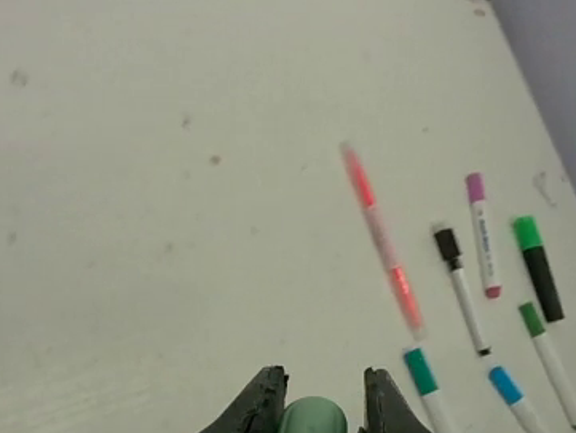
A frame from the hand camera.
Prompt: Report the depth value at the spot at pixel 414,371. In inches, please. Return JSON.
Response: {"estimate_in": 15.9}

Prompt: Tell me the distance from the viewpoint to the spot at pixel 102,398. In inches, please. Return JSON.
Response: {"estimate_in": 10.9}

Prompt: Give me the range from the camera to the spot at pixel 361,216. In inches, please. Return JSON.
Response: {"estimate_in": 17.5}

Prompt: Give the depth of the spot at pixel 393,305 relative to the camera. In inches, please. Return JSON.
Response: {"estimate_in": 16.7}

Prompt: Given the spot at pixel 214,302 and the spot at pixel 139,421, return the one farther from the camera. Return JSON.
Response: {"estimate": "spot at pixel 214,302"}

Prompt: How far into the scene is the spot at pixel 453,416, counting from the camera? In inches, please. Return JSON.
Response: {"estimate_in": 16.5}

